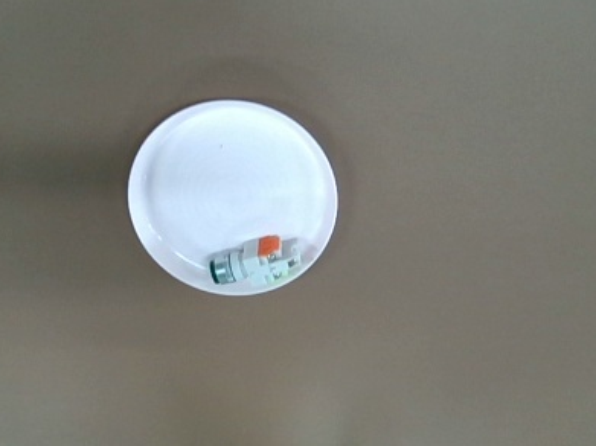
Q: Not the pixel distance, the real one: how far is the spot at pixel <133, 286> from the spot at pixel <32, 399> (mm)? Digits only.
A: 198
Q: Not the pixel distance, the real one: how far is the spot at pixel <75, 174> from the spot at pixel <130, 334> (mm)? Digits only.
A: 176
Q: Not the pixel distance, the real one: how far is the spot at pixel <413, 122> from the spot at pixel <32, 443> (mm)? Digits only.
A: 555
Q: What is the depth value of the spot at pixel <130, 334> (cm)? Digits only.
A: 59.7
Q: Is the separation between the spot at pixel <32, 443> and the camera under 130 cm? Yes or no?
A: yes
